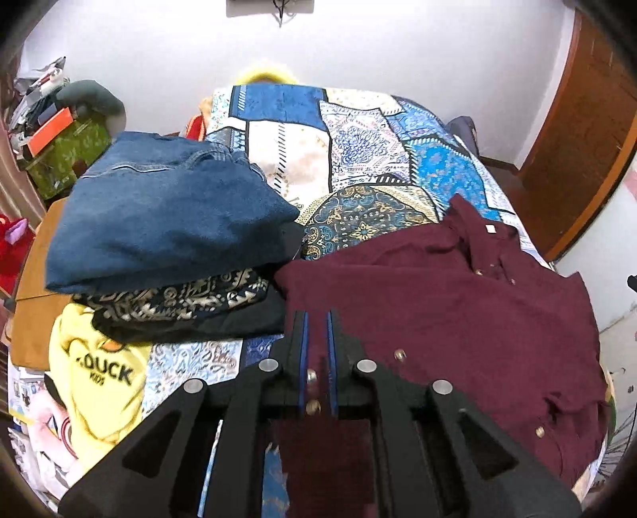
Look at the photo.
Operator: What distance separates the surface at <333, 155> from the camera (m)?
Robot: 0.452
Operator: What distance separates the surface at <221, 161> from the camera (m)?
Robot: 0.222
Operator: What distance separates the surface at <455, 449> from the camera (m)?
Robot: 0.039
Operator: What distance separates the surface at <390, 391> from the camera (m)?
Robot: 0.062
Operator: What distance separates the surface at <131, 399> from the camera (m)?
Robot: 0.178
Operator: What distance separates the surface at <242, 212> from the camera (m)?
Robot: 0.181
